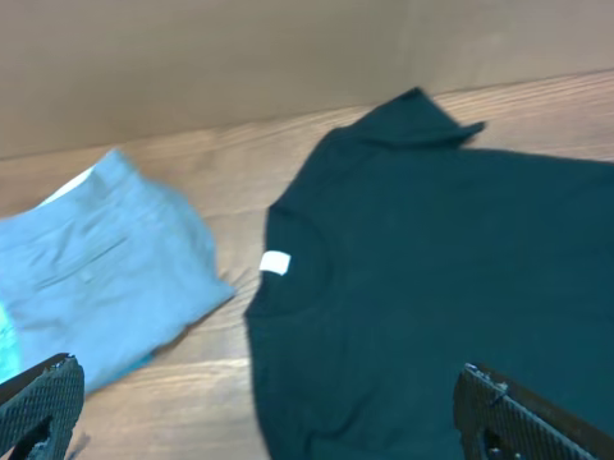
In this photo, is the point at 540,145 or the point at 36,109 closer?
the point at 36,109

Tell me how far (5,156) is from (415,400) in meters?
0.735

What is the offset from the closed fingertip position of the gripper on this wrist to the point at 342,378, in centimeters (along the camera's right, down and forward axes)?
(5.2, 15.4, 43.3)

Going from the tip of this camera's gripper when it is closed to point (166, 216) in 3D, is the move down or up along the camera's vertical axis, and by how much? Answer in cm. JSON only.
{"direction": "up", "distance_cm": 5.2}

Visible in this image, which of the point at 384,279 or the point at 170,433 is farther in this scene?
the point at 384,279

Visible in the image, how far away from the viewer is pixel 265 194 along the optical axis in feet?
2.085

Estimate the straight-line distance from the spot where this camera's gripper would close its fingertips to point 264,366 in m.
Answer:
0.463

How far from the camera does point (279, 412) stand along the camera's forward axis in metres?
0.510

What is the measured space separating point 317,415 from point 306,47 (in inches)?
18.68

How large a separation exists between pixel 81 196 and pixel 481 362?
0.553 metres

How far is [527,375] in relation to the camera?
531 millimetres

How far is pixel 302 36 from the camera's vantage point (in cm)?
53.7

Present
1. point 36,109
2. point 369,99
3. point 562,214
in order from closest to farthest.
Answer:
1. point 36,109
2. point 562,214
3. point 369,99

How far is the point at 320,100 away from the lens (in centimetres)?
66.6

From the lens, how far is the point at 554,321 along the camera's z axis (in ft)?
1.831

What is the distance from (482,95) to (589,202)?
230 mm

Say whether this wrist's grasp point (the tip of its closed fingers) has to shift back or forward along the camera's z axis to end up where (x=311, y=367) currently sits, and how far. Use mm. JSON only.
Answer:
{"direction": "forward", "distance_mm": 438}

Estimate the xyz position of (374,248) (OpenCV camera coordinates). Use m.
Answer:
(0.093, 0.026, 0.598)

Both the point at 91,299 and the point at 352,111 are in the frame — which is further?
the point at 352,111

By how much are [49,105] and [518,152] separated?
0.701 m

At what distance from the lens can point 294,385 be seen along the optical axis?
52.3cm

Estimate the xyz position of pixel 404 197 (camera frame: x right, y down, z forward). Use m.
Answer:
(0.143, -0.048, 0.630)

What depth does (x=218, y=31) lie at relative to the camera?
1.646 feet

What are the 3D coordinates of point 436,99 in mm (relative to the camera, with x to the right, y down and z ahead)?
(212, -216, 704)

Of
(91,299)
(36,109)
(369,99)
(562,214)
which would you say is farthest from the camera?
(369,99)

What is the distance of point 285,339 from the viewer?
0.547 metres

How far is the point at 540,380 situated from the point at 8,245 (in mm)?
676
